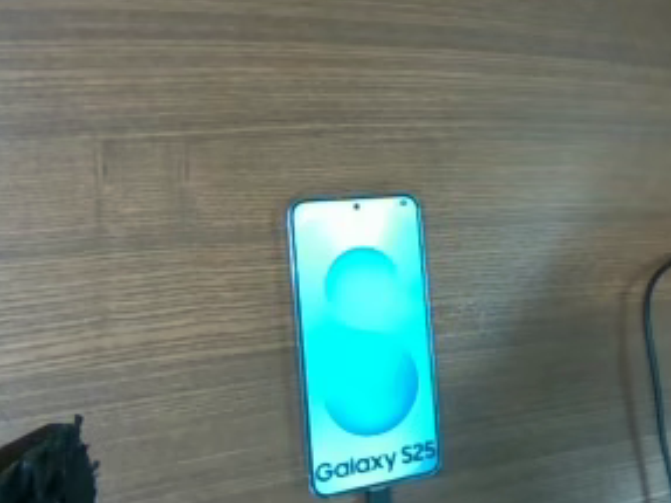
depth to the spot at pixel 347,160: 40.0 centimeters
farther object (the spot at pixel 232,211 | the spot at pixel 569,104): the spot at pixel 569,104
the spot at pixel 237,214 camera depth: 38.1 centimeters
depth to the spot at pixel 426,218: 41.2 centimeters
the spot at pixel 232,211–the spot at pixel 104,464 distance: 12.5 centimeters
